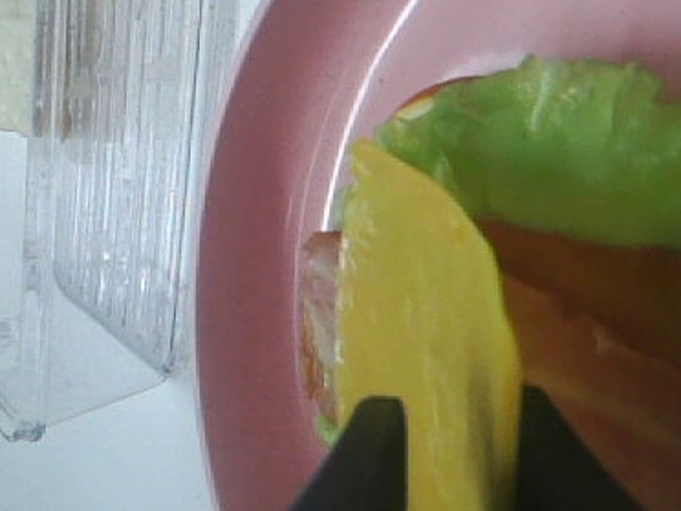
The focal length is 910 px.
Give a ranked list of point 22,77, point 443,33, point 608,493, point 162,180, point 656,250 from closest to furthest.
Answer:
point 608,493, point 656,250, point 443,33, point 162,180, point 22,77

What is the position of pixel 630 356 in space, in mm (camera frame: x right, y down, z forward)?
(42, 15, 131)

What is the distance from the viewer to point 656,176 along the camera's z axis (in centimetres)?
13.1

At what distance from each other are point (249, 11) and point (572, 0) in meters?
0.115

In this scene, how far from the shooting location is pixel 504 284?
0.148 metres

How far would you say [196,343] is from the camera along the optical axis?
228mm

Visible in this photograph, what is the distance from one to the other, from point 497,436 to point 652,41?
84 mm

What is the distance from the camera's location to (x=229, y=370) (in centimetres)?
22.9

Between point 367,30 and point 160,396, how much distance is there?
169mm

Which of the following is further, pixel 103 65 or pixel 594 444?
pixel 103 65

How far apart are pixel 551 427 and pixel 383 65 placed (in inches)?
4.57

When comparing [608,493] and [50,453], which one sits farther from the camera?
[50,453]

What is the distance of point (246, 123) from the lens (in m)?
0.214

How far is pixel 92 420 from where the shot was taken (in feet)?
1.193

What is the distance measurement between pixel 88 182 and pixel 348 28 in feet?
0.560

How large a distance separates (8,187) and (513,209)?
0.289 meters

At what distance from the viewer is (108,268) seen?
33.6 centimetres

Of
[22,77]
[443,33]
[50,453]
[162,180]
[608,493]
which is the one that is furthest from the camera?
[50,453]

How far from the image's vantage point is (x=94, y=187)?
0.338 metres

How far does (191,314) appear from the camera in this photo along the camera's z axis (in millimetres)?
230

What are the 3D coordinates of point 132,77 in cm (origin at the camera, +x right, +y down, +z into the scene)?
(-6.7, -5.8, 30.7)

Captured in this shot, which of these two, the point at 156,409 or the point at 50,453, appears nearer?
the point at 156,409

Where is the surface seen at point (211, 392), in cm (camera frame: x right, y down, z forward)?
(-3.1, 3.3, 22.8)
